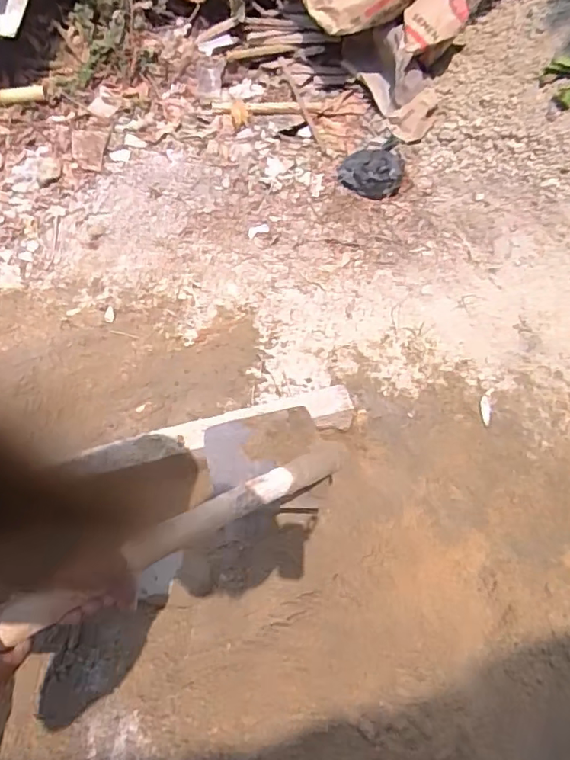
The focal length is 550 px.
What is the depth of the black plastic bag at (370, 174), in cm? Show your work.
Edges: (337, 173), (404, 173)
True size ≈ 22.2 cm
Size in pixels = 404 − 337 = 67 px
Distance from the camera = focal length × true size ÷ size in pixels = 550 × 22.2 ÷ 67 = 182.2 cm
